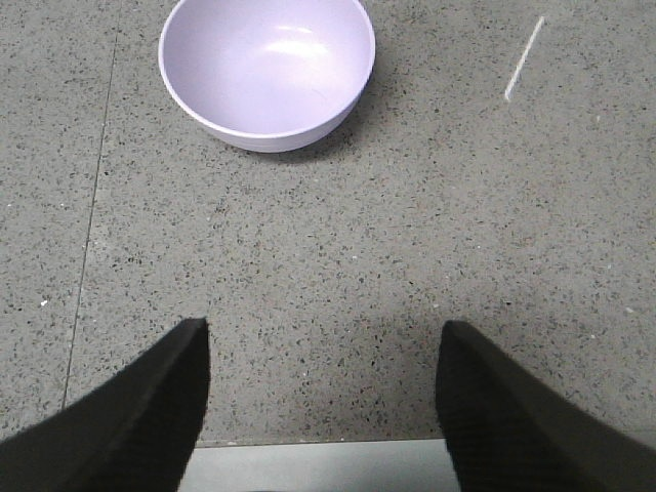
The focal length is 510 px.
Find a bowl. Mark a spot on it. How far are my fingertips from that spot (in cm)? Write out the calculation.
Where the fingertips would meet: at (328, 355), depth ~ 12.0 cm
Bowl: at (268, 67), depth ~ 36.3 cm
Forward = object depth - fingertip depth = 36.3 - 12.0 = 24.3 cm
Right of the fingertips ~ -4.3 cm
Down from the fingertips ~ -14.7 cm
Distance = sqrt(forward**2 + right**2 + down**2) = sqrt(24.3**2 + (-4.3)**2 + (-14.7)**2) = 28.7 cm
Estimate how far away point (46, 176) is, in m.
0.343
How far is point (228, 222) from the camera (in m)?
0.331
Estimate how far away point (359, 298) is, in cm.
31.4
